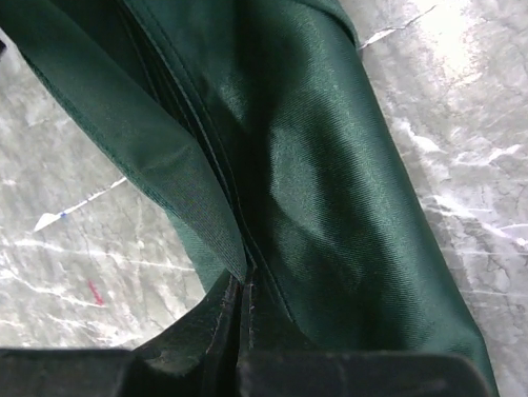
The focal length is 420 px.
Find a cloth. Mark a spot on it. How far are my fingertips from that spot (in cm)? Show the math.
Where the fingertips would meet: at (242, 277), depth ~ 14.9 cm
Cloth: at (222, 88), depth ~ 16.5 cm
Ahead = object depth - fingertip depth = 16.5 - 14.9 = 1.6 cm
Right of the fingertips ~ -0.9 cm
Down from the fingertips ~ -7.3 cm
Total distance = sqrt(ahead**2 + right**2 + down**2) = sqrt(1.6**2 + (-0.9)**2 + (-7.3)**2) = 7.5 cm
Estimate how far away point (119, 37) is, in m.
0.17
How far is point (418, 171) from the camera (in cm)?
14.7
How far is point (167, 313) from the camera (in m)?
0.21
